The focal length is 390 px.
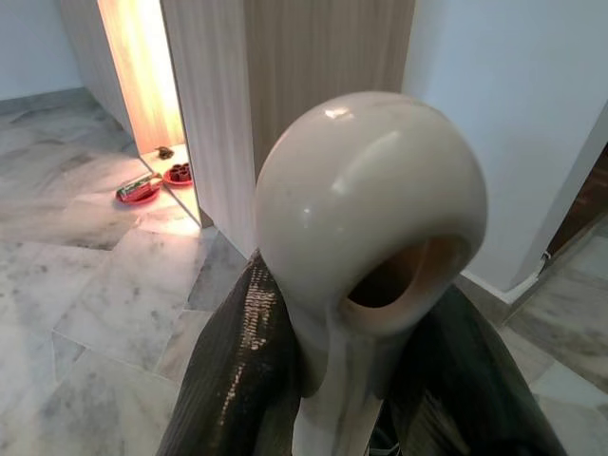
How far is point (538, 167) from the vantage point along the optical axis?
32.93 inches

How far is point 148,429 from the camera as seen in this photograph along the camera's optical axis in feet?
2.68

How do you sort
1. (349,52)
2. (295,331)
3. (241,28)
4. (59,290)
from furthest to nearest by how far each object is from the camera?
(59,290) > (349,52) > (241,28) > (295,331)

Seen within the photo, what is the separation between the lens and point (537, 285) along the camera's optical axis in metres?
1.10

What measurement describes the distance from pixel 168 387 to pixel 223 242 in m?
0.51

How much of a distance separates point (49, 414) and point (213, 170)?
0.68m

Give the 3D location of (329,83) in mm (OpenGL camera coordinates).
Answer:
(48, 323, -867)

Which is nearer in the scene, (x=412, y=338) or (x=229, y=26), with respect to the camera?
(x=412, y=338)

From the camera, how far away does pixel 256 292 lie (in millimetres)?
67

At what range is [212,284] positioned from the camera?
1.14 m

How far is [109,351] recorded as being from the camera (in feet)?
3.12

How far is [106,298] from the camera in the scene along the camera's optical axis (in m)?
1.08

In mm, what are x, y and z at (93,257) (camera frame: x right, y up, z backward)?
(-675, -96, -1213)

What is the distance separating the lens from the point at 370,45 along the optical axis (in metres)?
0.88

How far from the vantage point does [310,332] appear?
0.06m

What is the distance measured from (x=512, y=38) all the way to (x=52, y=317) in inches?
50.72

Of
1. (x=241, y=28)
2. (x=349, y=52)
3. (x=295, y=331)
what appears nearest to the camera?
(x=295, y=331)

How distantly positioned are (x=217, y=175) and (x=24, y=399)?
2.228ft

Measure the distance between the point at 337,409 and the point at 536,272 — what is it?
3.799 feet

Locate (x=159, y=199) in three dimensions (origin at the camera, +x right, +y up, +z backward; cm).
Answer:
(-56.4, 10.4, -146.5)

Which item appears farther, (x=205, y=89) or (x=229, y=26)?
(x=205, y=89)
